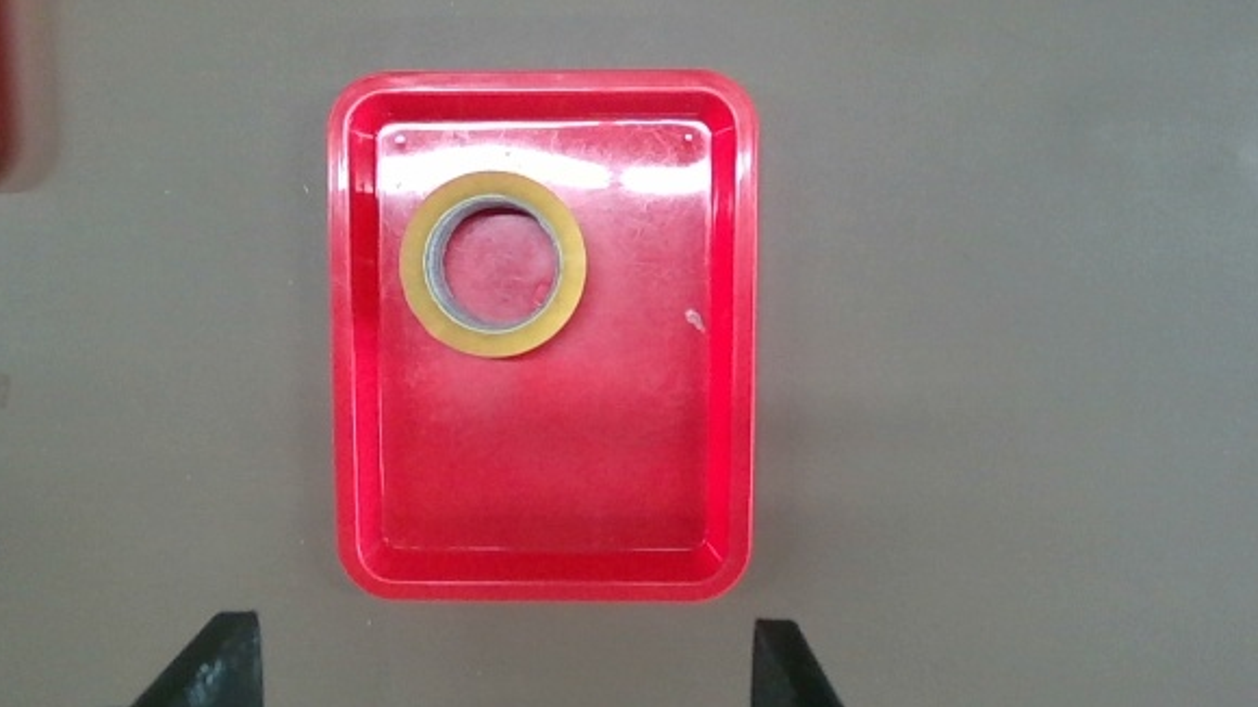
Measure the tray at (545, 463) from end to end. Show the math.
Physical span: about 33.1 cm
Endpoints: (543, 72), (543, 599)
Apparent span = 599 - 72 = 527 px
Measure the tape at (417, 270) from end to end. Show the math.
Physical span: about 11.1 cm
Endpoints: (400, 264), (586, 264)
Apparent span = 586 - 400 = 186 px
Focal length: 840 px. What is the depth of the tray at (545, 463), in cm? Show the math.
Distance = focal length * physical span / apparent span = 840 * 33.1 / 527 = 52.8 cm
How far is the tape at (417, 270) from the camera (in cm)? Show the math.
Distance = focal length * physical span / apparent span = 840 * 11.1 / 186 = 50.1 cm
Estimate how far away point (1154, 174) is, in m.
0.54
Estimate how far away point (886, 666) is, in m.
0.56
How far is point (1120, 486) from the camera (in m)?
0.55
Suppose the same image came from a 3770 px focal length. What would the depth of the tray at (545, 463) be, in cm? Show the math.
Distance = focal length * physical span / apparent span = 3770 * 33.1 / 527 = 236.8 cm
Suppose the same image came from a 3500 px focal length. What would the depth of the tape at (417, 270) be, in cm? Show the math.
Distance = focal length * physical span / apparent span = 3500 * 11.1 / 186 = 208.9 cm
